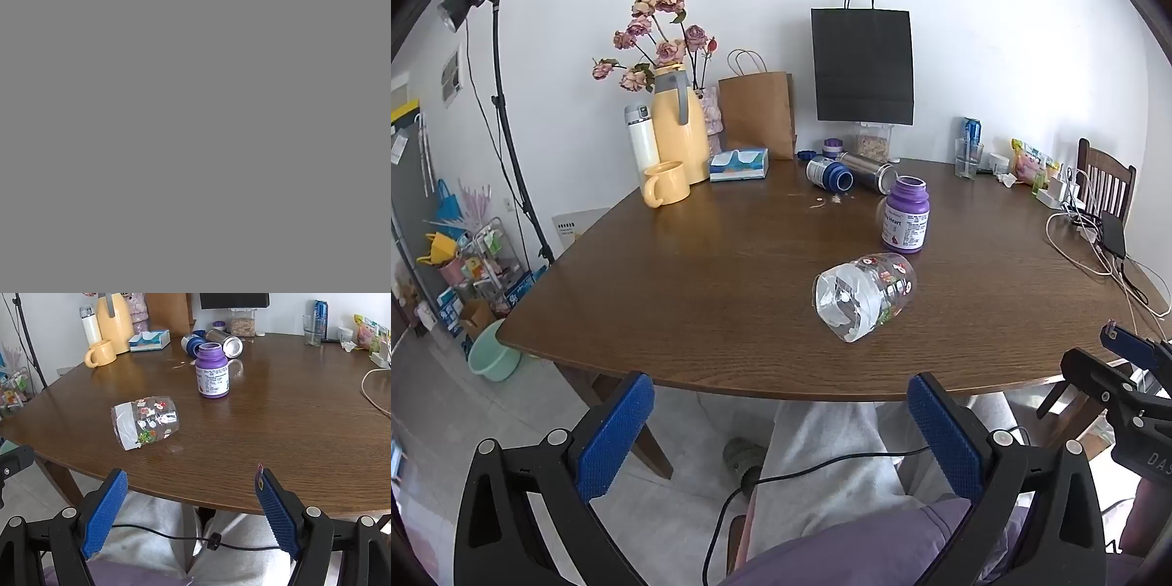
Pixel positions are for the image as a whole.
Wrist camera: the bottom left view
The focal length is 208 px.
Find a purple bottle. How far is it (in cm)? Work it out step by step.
Pixel: (212, 371)
Edges: (195, 371), (228, 369)
Size in the image = sqrt((228 - 195)^2 + (371 - 369)^2) = 33 px
Real size ≈ 6.1 cm
Distance = focal length * real size / size in the image = 208 * 6.1 / 33 = 38.4 cm
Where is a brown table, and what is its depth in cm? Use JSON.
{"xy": [279, 422], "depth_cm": 32.2}
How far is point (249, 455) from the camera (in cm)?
27.3
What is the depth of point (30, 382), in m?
1.544
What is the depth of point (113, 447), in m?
0.321
